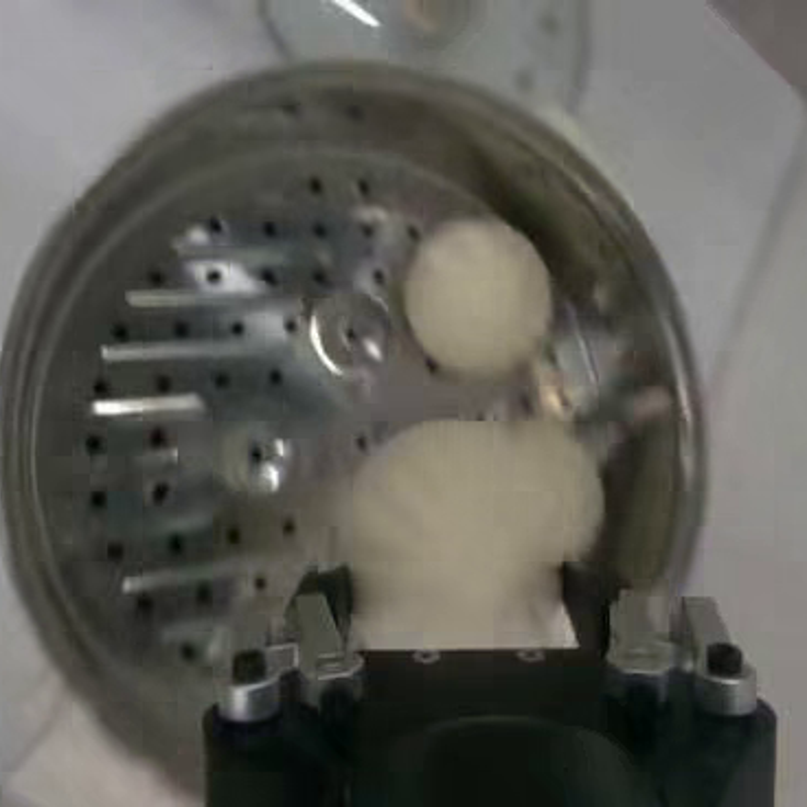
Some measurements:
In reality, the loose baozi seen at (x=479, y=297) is 7 cm wide.
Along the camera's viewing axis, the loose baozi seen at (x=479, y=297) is 34 cm out.
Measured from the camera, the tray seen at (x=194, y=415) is 32 cm away.
